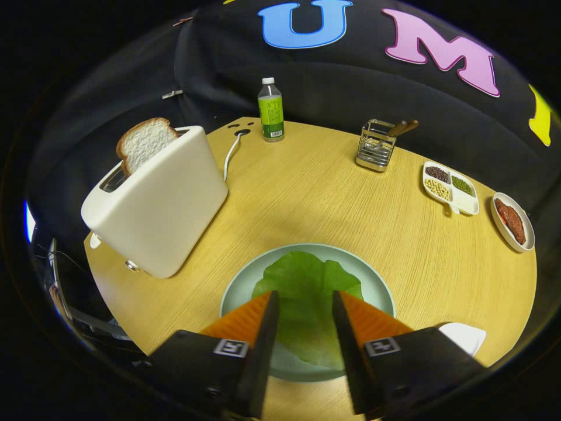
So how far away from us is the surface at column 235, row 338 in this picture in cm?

Close to 7.7 centimeters.

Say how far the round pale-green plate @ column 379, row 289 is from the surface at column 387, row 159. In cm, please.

Estimated: 31.4 centimeters.

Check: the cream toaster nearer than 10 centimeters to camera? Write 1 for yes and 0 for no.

0

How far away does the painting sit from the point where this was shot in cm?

I don't see a painting.

